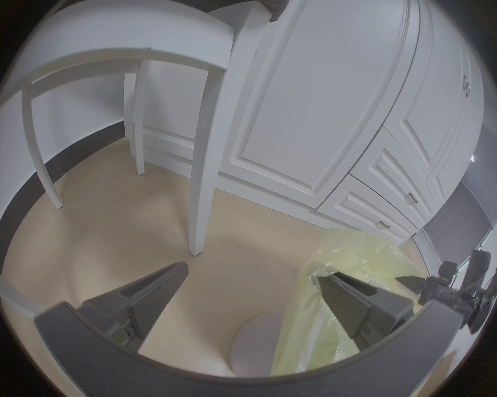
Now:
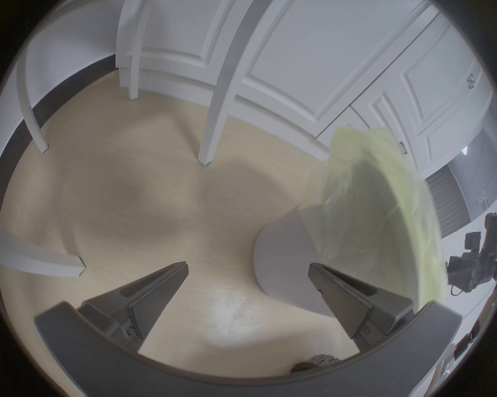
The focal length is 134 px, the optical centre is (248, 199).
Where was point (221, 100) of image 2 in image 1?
[195, 217]
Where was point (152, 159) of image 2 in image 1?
[149, 245]
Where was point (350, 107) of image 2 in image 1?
[349, 174]
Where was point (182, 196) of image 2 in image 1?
hidden
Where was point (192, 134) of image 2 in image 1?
[188, 219]
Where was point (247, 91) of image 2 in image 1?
[241, 173]
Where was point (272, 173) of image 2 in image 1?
[265, 258]
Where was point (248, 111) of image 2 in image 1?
[245, 190]
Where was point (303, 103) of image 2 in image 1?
[298, 179]
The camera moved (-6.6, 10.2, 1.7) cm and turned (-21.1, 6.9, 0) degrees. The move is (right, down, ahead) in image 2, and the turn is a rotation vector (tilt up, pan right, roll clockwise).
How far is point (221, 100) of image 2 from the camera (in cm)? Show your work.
Match in image 1: (195, 217)
Lens distortion: too large to triangulate
Depth ≈ 17.0 cm
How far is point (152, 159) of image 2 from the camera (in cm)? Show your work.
Match in image 1: (149, 245)
Lens distortion: too large to triangulate
Depth ≈ 24.8 cm
